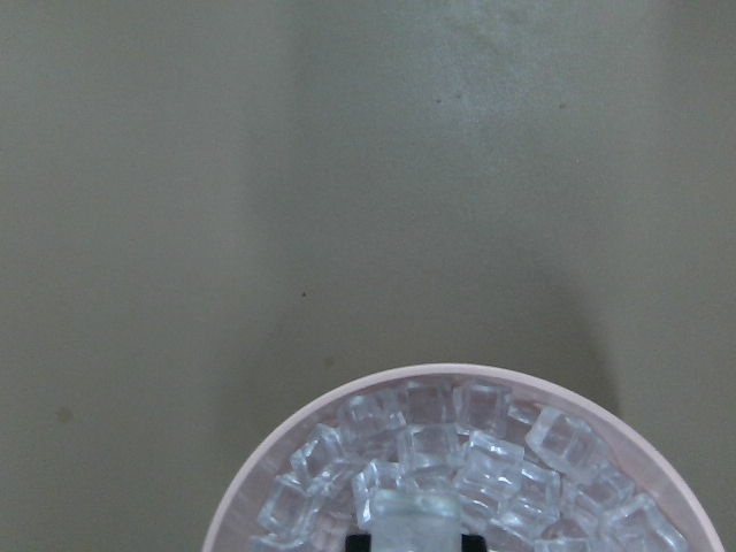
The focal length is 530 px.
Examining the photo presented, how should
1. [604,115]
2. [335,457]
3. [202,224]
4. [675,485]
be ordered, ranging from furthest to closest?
[202,224]
[604,115]
[335,457]
[675,485]

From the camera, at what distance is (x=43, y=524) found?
1.043 ft

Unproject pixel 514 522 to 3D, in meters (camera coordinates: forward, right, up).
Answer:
(0.237, 0.065, -0.111)

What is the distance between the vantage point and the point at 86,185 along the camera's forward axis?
12.47 inches

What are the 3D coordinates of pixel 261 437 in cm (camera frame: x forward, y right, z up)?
(30.4, -6.2, -9.3)

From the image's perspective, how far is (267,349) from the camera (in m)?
0.304

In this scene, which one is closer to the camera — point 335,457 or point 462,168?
point 335,457

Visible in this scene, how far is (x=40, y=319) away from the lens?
1.049 ft

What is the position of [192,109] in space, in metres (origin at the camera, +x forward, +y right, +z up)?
(0.310, -0.103, 0.096)

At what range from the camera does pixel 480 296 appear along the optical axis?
11.47 inches

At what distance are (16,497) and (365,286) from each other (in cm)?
24.8

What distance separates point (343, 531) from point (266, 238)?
160mm

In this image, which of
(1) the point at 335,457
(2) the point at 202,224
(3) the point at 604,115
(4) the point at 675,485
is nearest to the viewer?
(4) the point at 675,485

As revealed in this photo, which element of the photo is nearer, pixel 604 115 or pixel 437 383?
pixel 437 383

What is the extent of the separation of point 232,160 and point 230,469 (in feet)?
0.585

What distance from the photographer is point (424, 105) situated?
0.969 ft

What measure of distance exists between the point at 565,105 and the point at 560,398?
0.166 metres

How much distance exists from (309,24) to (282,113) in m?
0.053

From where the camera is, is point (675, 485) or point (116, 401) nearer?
point (675, 485)

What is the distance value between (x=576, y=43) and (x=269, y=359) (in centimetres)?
24.3

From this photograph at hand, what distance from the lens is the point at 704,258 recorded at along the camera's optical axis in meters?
0.279

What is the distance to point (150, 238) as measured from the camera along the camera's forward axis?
312mm

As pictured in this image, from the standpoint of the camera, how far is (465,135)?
293mm
